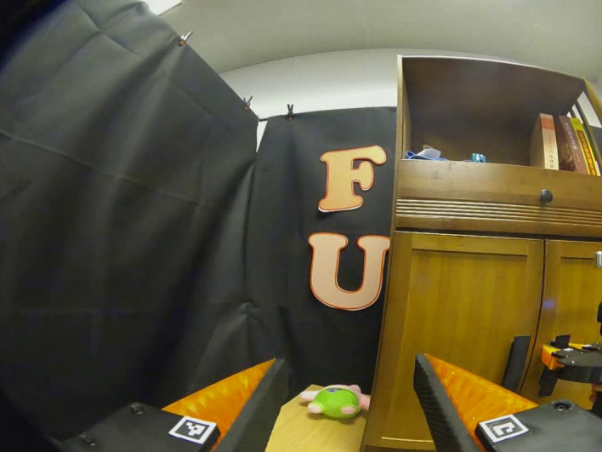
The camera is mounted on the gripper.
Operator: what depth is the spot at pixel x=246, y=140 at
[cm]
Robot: about 133.6 cm
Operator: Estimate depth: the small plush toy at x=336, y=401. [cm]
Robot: about 64.2 cm
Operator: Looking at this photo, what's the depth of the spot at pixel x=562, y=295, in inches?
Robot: about 12.2 in
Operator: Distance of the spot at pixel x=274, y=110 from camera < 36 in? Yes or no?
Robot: no
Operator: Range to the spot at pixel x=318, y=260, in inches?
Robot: about 44.8 in
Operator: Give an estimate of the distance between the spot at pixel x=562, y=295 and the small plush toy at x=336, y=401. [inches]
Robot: about 26.7 in
